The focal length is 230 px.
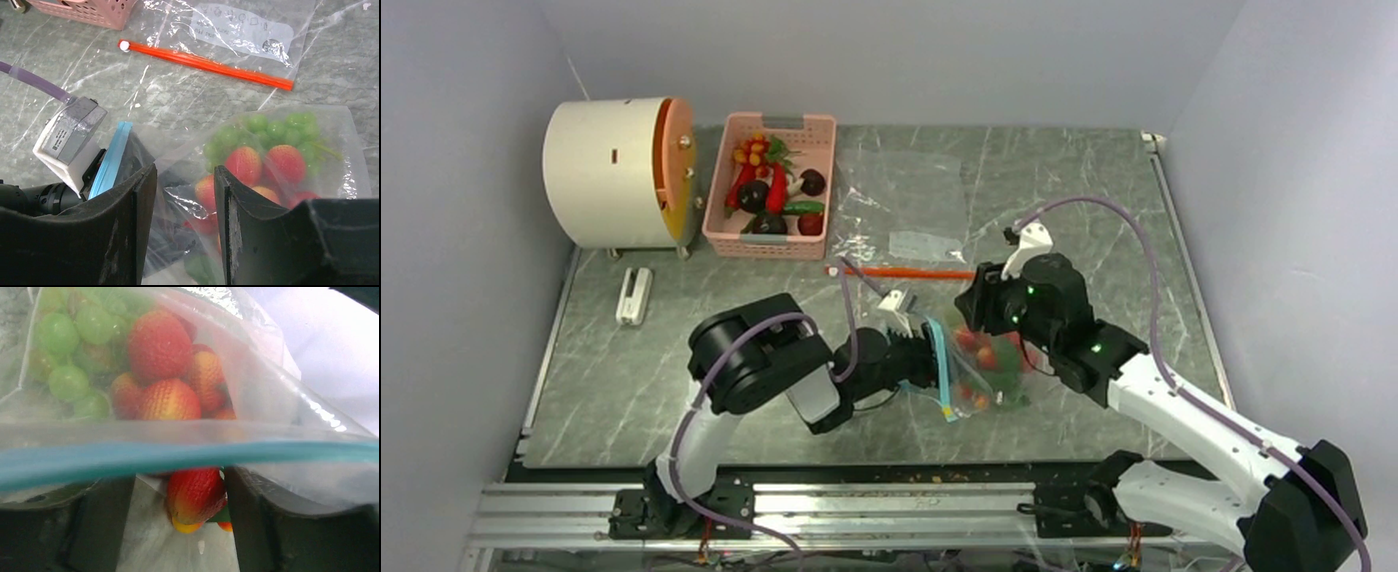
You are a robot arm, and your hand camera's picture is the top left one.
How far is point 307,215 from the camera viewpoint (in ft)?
0.124

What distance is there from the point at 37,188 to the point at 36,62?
0.289 meters

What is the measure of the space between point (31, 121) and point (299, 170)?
0.425 meters

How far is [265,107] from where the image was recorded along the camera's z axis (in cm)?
28.8

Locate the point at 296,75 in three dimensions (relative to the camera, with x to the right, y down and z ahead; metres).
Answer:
(0.126, -0.080, 0.284)

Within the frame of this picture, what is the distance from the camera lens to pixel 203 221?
27.0 centimetres

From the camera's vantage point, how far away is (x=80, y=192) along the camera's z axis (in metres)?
0.188

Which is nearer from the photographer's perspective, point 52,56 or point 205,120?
point 205,120

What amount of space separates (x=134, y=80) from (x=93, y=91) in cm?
7.3

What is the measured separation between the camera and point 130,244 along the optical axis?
0.303 feet

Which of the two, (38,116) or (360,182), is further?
(38,116)

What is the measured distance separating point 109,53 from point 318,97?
12.32 inches

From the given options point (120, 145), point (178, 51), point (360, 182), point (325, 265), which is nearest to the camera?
point (325, 265)

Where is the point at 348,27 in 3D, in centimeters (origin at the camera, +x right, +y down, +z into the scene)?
(18.6, -13.6, 27.7)

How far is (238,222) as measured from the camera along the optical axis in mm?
85

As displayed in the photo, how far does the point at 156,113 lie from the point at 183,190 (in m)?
0.115

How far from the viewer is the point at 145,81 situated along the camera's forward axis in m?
0.344

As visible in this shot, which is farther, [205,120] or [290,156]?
[205,120]

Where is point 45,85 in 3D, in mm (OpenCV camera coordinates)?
(-125, -47, 195)

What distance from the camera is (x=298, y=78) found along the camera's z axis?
28.3 centimetres

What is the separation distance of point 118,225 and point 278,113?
0.807 feet

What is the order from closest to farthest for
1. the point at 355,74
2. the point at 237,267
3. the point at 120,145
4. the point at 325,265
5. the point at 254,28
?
the point at 325,265
the point at 237,267
the point at 120,145
the point at 355,74
the point at 254,28

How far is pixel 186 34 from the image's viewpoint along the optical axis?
0.339 m
